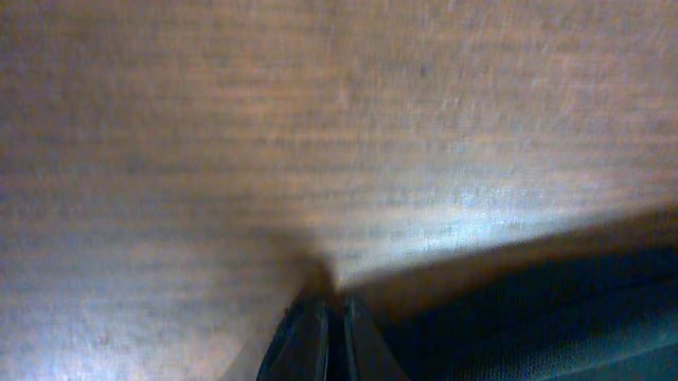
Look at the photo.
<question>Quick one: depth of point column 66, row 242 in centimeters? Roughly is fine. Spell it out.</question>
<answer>Eight centimetres.</answer>
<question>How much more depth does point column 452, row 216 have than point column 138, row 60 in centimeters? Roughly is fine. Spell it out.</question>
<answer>Two centimetres.</answer>
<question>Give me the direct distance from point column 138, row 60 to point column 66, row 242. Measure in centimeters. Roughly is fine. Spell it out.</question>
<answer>Five centimetres.</answer>
